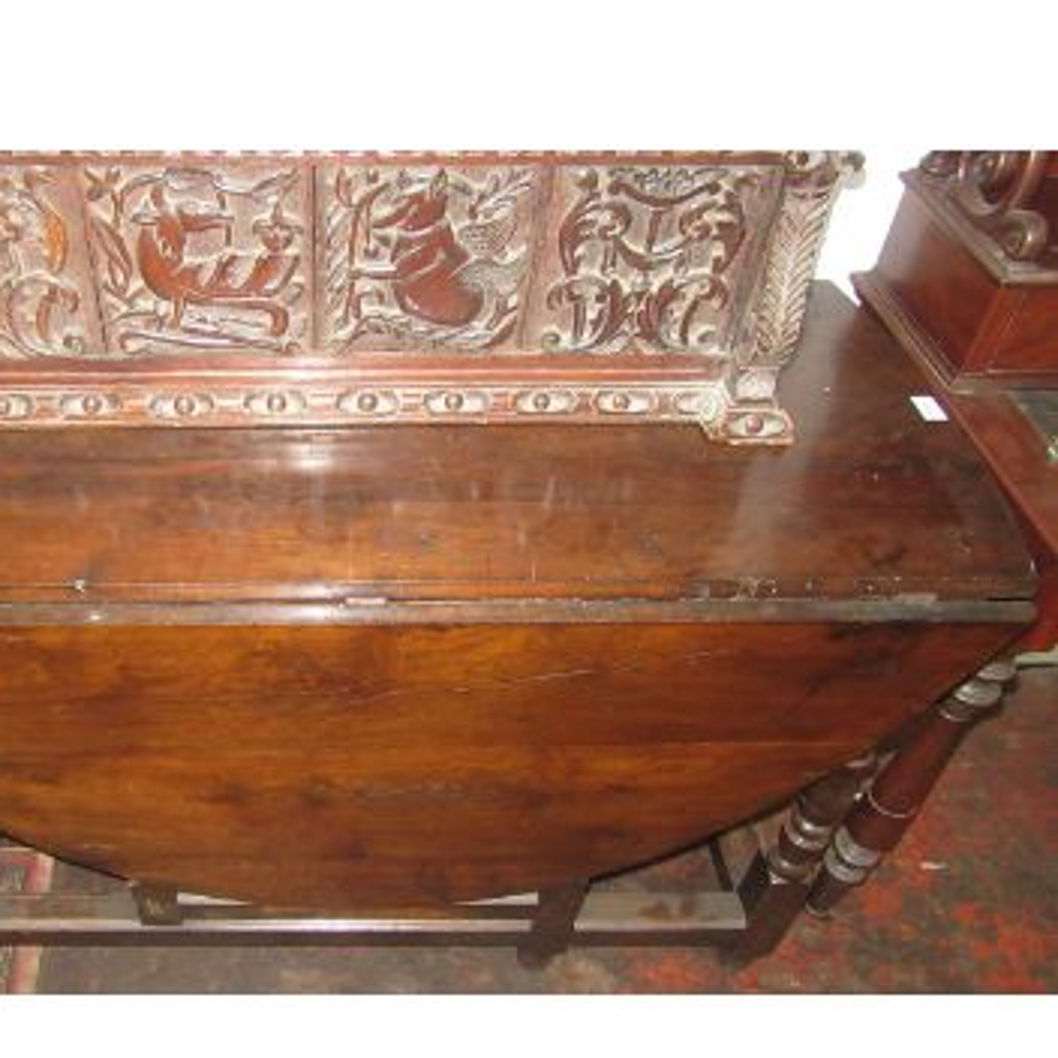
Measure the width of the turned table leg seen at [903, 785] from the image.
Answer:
The true width of the turned table leg seen at [903, 785] is 0.06 m.
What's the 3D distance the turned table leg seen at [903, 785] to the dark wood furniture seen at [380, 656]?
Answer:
The distance separating the turned table leg seen at [903, 785] and the dark wood furniture seen at [380, 656] is roughly 0.75 m.
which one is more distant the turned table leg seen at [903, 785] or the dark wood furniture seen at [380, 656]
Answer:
Between the turned table leg seen at [903, 785] and the dark wood furniture seen at [380, 656], the more distant from the lens is the turned table leg.
